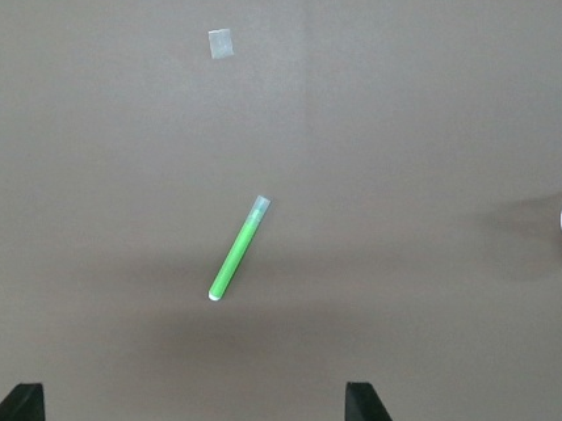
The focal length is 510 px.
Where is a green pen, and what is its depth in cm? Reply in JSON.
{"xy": [243, 240], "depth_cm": 57.6}
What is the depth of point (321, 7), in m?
0.541
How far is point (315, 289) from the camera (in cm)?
58.4
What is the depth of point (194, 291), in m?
0.592
